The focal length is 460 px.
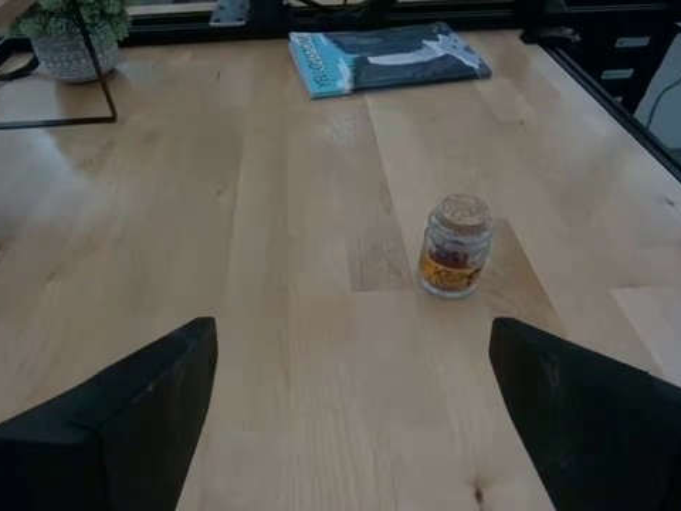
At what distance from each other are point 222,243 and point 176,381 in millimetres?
263

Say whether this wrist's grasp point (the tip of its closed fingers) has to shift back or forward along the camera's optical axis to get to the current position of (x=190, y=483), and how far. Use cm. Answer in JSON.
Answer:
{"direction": "forward", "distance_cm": 10.5}

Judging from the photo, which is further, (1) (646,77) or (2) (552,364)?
(1) (646,77)

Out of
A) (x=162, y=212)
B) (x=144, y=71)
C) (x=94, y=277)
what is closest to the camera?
(x=94, y=277)

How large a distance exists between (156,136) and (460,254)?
326 millimetres

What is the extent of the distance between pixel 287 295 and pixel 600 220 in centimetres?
24.6

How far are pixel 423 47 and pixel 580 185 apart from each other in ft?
0.96

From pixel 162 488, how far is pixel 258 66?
0.57 m

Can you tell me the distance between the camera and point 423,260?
0.988 feet

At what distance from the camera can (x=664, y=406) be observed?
67 mm

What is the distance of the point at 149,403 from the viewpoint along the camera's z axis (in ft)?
0.24

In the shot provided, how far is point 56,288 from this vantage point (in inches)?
11.89

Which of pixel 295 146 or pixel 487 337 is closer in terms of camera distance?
pixel 487 337

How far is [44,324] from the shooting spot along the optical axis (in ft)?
0.92

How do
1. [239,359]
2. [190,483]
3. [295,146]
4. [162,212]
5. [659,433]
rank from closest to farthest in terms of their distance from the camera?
[659,433] < [190,483] < [239,359] < [162,212] < [295,146]

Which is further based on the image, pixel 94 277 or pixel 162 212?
pixel 162 212

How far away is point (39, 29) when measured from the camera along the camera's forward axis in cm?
48.0

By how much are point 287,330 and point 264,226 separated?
0.328ft

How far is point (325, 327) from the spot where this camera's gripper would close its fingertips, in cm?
17.5

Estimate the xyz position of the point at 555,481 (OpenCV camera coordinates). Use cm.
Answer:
(3.9, 4.2, 8.6)

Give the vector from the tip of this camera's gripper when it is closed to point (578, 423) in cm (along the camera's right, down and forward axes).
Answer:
(3.6, 0.8, -3.1)

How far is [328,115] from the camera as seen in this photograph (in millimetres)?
477

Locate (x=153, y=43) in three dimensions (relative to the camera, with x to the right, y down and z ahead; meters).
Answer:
(-0.259, -0.294, 0.622)

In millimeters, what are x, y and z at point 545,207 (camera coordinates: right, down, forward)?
(161, -37, 371)

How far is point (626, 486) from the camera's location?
0.227 ft

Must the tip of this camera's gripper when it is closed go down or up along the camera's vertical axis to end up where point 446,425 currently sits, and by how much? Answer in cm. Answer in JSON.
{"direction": "down", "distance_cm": 6.7}

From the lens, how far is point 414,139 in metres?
0.44
